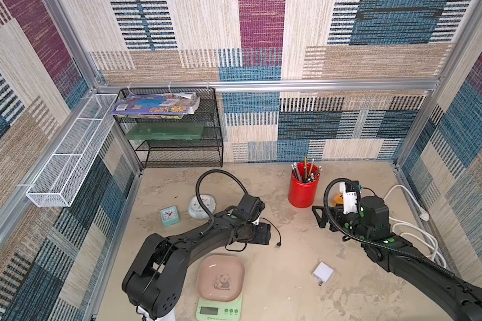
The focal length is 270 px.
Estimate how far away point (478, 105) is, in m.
0.818
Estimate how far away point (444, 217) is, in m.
0.988
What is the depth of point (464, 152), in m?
0.879
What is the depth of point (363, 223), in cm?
68.3
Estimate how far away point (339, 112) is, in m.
1.081
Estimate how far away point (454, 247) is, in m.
0.938
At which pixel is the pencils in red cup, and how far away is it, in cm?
(305, 175), 103.6 cm
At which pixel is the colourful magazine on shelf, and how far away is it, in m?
(157, 104), 0.843 m
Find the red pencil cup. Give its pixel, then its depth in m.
(301, 197), 1.037 m
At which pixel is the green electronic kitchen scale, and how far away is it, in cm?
(231, 310), 81.8 cm
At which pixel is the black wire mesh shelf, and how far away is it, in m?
(195, 138), 0.962 m
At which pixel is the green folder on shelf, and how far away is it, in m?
(140, 130), 1.013 m
